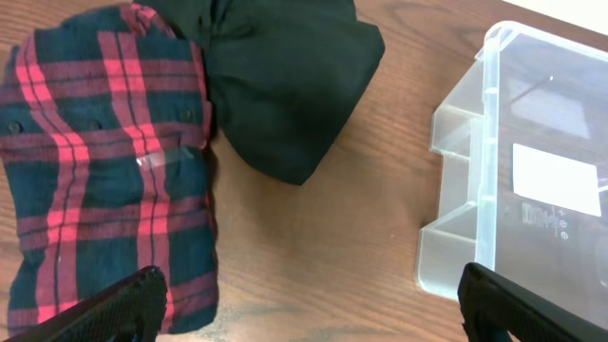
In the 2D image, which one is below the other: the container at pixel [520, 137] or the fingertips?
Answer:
the fingertips
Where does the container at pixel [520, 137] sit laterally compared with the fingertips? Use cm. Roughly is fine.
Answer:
right by 29 cm
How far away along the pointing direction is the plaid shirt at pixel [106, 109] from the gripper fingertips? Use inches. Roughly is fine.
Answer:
8 in
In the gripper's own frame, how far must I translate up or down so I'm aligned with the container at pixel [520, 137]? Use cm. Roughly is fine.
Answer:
down by 7 cm
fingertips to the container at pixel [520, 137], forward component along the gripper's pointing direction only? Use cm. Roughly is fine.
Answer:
33 cm
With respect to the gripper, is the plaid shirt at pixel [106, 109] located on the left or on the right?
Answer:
left
